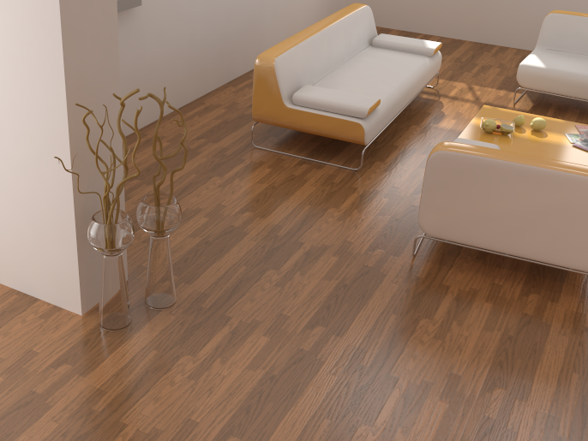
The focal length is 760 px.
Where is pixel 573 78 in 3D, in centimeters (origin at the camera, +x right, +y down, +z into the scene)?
(218, -111, 606)

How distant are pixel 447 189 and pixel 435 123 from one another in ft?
7.15

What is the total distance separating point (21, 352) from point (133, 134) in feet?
8.06

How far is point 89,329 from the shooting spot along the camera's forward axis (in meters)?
3.36

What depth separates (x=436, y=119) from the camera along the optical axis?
5.98 metres

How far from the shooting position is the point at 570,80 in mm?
6071

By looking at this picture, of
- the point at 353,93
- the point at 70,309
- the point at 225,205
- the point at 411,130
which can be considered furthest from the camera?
the point at 411,130

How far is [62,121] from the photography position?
9.85 feet

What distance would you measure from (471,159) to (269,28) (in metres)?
3.73

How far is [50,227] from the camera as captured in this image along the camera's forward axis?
3.30m

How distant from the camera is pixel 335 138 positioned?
5025mm

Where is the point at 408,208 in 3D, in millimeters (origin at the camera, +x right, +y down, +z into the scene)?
(681, -74, 4609)

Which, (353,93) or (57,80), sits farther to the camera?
(353,93)

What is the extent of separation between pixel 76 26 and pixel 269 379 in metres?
1.62

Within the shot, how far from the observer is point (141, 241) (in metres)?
4.06

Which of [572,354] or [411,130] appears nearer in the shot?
[572,354]

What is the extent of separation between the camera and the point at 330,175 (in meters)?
4.95

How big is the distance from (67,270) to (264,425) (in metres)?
1.14

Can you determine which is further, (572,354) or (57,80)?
(572,354)

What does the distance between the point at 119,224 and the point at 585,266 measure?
87.1 inches

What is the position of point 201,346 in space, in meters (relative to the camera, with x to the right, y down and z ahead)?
(-0.41, 0.55, 3.32)

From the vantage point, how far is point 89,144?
3.00 meters

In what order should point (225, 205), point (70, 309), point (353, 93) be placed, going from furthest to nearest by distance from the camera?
1. point (353, 93)
2. point (225, 205)
3. point (70, 309)
